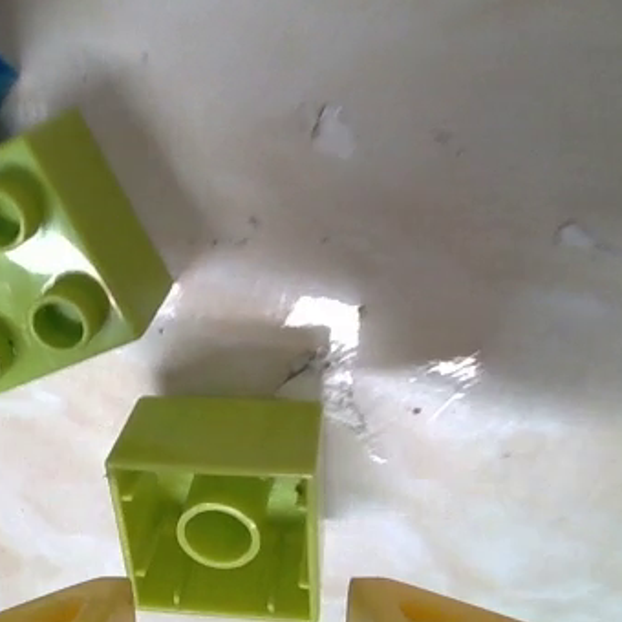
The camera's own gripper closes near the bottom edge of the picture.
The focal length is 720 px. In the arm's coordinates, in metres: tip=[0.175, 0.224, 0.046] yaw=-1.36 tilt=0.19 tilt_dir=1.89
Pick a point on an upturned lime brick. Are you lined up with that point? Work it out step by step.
Upturned lime brick: at (218, 535)
Spot straight below the gripper: (266, 504)
Error right in the picture ≈ -0.008 m
Error up in the picture ≈ -0.009 m
Picture right, in the arm's axes = (cos(yaw), sin(yaw)) = (cos(-1.36), sin(-1.36)) = (0.209, -0.978)
Picture up, in the arm's axes = (-sin(yaw), cos(yaw)) = (0.978, 0.209)
Move = error right · picture right + error up · picture up = -0.008 · (0.209, -0.978) + (-0.009) · (0.978, 0.209) = (-0.010, 0.006) m
New position = tip + move = (0.175, 0.224) + (-0.010, 0.006) = (0.165, 0.230) m
Length of the move = √((-0.010)² + 0.006²) = 0.012 m
Lined up (within 0.02 m)? 0.012 < 0.02, so yes
